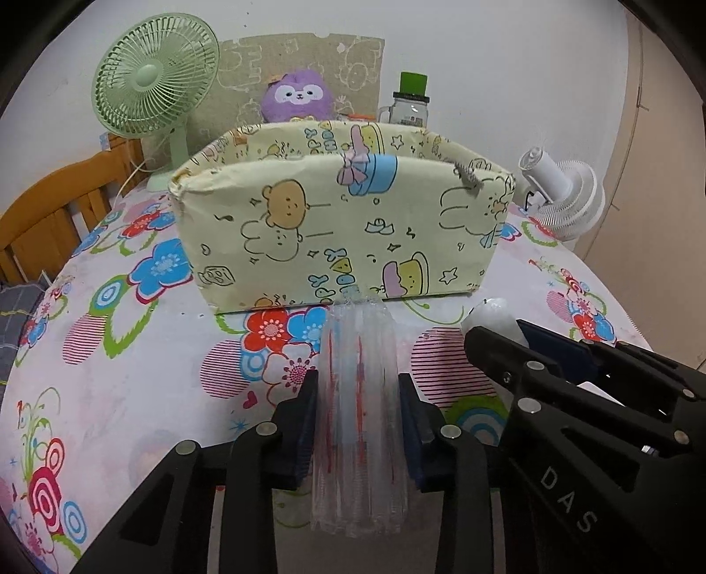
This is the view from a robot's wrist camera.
Could you tell me how far apart the purple plush toy at x=294, y=97 and the yellow cartoon-print fabric box at x=344, y=230 really are?
=> 43.4 cm.
Could you tell me how far apart point x=437, y=101 and point x=263, y=277 really are?
=> 66.4 cm.
Could you tell me how far apart point x=246, y=437 and point x=452, y=174 really are?
=> 14.4 cm.
Could you tell me how far apart point x=200, y=164 and point x=486, y=383 really are?
=> 21.7 cm.
From the camera, how far is the yellow cartoon-print fabric box at x=344, y=230?
=> 13.4 cm.
Guess how far the purple plush toy at x=294, y=97 is from the lens.
=> 37.6 cm.
What's the camera's distance to point x=486, y=383?
=> 14.6 cm.
I want to know how far point x=452, y=174 is from the camera.
=> 12.1 cm.
